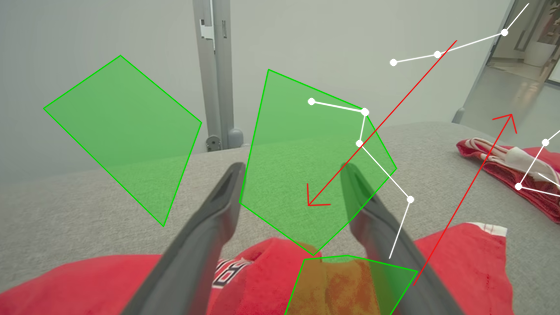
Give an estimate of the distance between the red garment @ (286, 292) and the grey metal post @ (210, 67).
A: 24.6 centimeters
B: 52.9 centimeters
B

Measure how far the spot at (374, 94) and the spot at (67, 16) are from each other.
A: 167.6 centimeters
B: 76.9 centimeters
B

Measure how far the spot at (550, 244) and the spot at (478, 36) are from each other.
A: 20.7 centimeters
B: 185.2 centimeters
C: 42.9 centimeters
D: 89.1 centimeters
D

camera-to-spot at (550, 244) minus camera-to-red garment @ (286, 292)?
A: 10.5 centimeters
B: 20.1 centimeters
A

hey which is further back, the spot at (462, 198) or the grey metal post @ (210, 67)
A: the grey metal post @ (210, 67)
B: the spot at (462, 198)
A

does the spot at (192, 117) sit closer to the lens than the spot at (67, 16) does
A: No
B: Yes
A

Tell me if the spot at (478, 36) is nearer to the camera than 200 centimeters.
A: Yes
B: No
A

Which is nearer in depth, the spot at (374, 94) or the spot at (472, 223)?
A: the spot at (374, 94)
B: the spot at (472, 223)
B

